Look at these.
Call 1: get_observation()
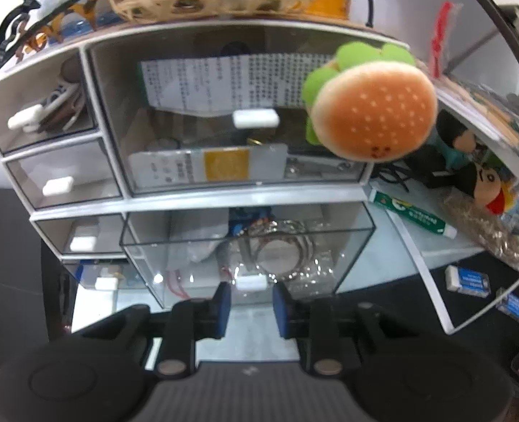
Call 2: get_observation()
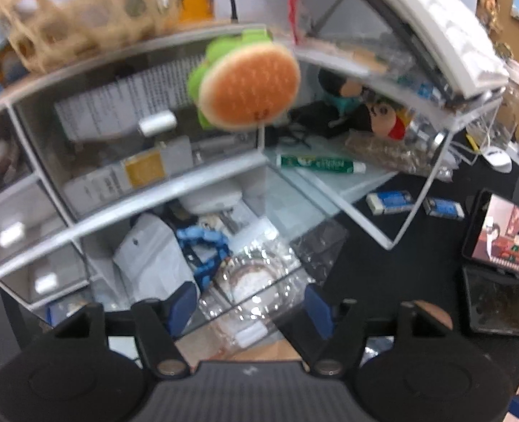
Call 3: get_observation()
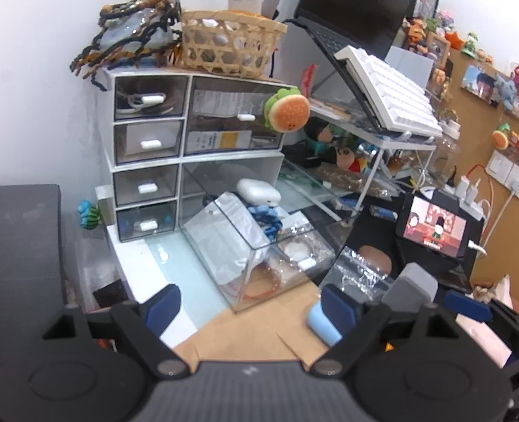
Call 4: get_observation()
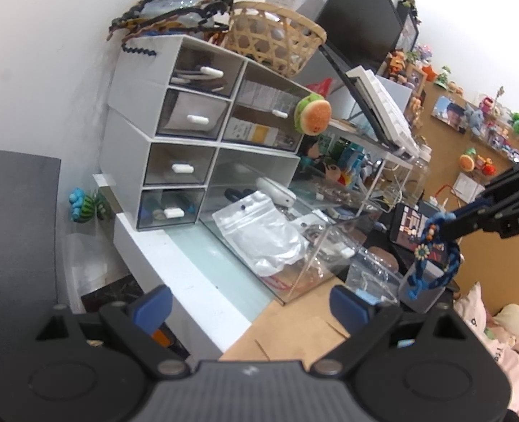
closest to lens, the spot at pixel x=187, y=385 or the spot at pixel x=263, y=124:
the spot at pixel x=187, y=385
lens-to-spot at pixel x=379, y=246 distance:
44 cm
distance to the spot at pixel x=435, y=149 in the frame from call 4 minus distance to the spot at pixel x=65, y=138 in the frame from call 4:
56 cm
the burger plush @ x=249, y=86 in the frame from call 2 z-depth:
12 cm
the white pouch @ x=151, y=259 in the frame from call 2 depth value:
19 cm
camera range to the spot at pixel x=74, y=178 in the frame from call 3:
34 cm
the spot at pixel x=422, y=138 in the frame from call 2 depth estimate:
16 cm
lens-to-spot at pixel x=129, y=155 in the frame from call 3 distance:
24 cm
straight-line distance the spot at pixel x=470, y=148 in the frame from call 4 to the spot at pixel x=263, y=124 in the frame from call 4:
89 cm
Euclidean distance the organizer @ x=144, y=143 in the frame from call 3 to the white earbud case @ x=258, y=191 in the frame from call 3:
16 cm
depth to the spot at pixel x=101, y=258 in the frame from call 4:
32 cm
